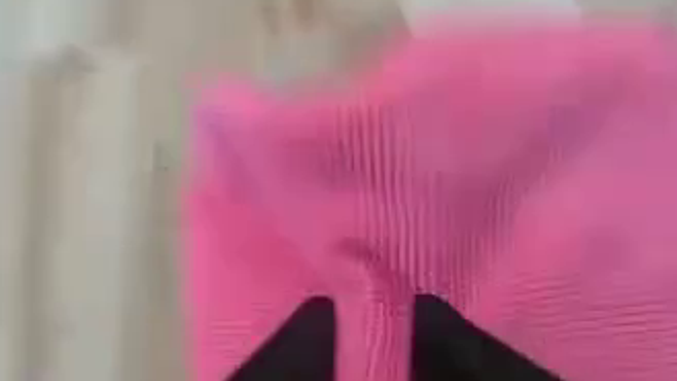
point 640,68 vs point 474,336 closest: point 474,336
viewer distance to point 44,250: 0.20 m
camera depth of point 196,130: 0.20 m
viewer distance to point 155,50: 0.22 m
depth of point 630,136: 0.16 m
camera depth of point 647,316: 0.14 m
straight-line distance point 474,336 to point 630,136: 0.09 m
3D dist point 647,316 to point 640,68: 0.06 m
